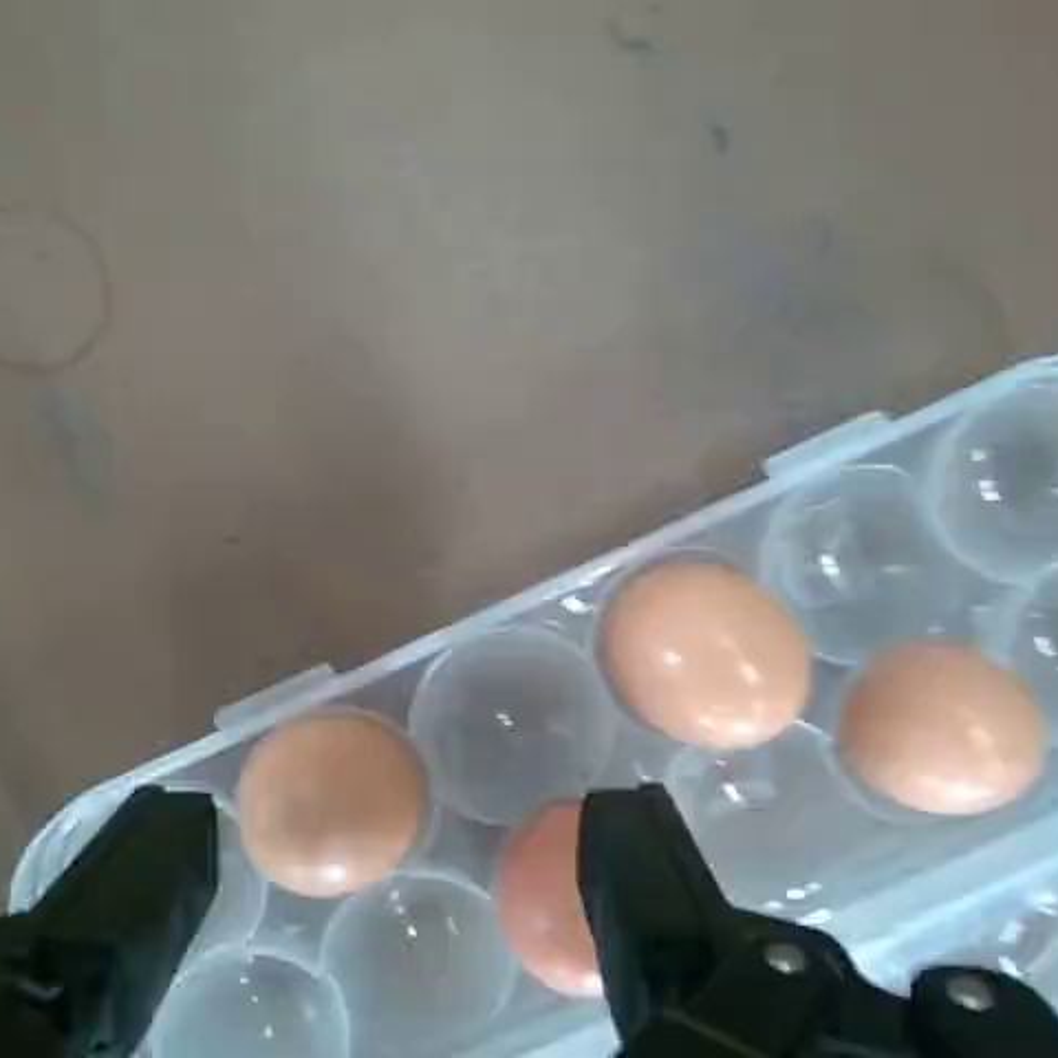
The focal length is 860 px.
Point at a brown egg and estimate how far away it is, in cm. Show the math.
Position in the image: (331, 792)
Edge pixels: (245, 845), (417, 759)
Size in pixels = sqrt((417 - 245)^2 + (845 - 759)^2) = 192 px
Real size: about 4.3 cm
Depth = focal length * real size / size in pixels = 860 * 4.3 / 192 = 19.3 cm
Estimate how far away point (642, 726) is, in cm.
21.5
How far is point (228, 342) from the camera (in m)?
0.226
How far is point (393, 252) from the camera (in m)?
0.226
